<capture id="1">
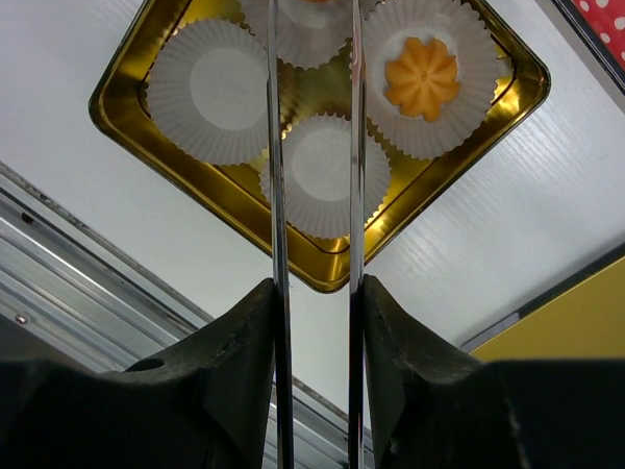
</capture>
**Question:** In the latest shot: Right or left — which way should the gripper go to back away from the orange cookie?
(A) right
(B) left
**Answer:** (B)

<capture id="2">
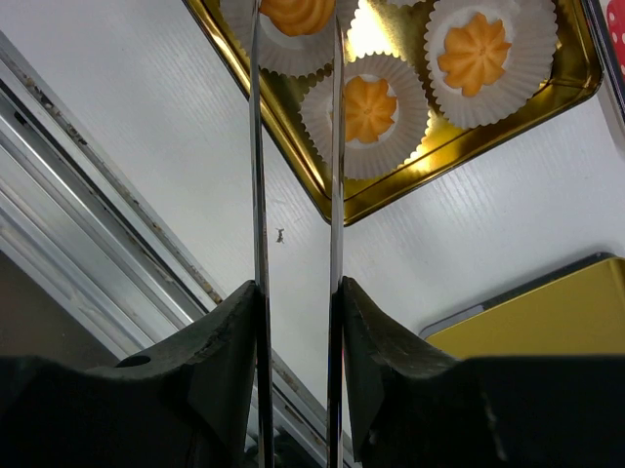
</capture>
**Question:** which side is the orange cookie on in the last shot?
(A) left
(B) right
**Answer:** (B)

